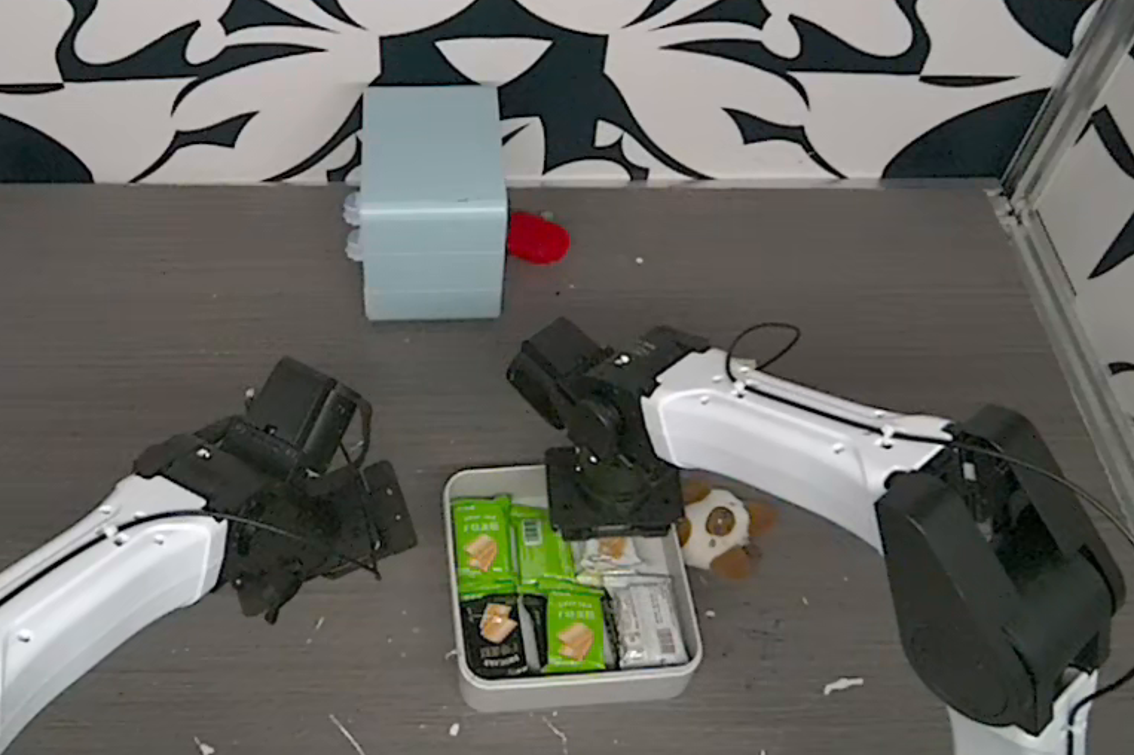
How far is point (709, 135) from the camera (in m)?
1.216
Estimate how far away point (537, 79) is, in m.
1.155
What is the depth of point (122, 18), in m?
1.107
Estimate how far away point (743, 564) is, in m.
0.917
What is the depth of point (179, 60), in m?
1.134
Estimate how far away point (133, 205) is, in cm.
125.4
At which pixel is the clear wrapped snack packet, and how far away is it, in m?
(645, 610), 0.890 m
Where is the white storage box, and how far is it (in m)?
(464, 482), 0.951 m
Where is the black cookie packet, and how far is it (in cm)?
(506, 638), 87.6 cm
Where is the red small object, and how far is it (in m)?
(543, 242), 1.170 m
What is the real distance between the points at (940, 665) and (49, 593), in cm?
42.1
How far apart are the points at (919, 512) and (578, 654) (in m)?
0.404
